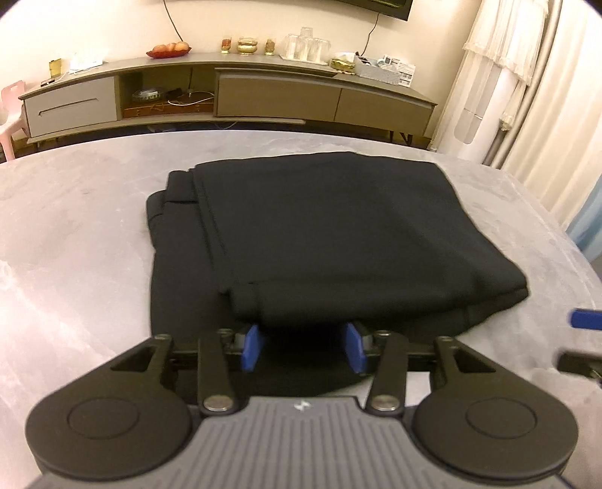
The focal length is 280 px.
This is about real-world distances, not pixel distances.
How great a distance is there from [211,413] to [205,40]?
164.4 cm

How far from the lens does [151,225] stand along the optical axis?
0.205 m

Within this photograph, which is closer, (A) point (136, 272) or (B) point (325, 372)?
(B) point (325, 372)

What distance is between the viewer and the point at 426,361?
0.287ft

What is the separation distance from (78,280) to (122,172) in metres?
0.164

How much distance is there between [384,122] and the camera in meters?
1.306

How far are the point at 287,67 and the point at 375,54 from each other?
66.4 centimetres

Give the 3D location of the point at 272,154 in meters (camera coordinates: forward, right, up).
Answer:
(0.353, -0.037, 0.137)

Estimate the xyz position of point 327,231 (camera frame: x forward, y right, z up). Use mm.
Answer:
(208, 19, 21)

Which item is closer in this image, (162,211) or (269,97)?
(162,211)

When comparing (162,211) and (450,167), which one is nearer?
(162,211)

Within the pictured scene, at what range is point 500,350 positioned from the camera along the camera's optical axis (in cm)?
19.6

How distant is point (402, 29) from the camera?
1186mm

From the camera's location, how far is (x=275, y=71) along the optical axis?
105.4cm

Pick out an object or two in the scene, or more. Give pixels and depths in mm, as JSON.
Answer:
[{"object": "grey counter", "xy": [75, 243], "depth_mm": 197}, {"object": "red fruit dish", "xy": [169, 49], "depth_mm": 983}]

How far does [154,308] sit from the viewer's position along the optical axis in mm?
154

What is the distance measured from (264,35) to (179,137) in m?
1.277

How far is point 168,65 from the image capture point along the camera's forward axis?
3.064 feet
